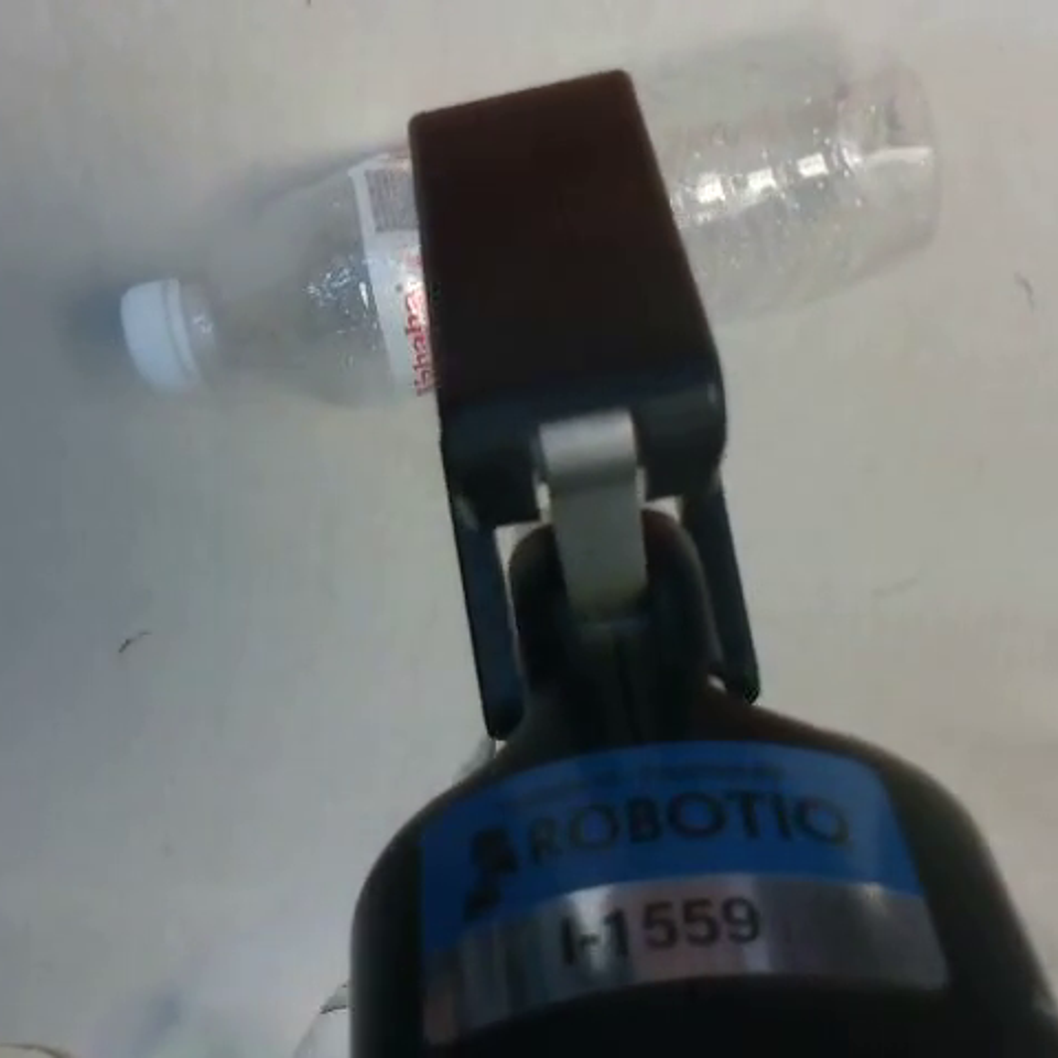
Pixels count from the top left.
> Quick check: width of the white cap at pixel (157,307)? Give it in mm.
19
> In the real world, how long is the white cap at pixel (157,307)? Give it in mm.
31
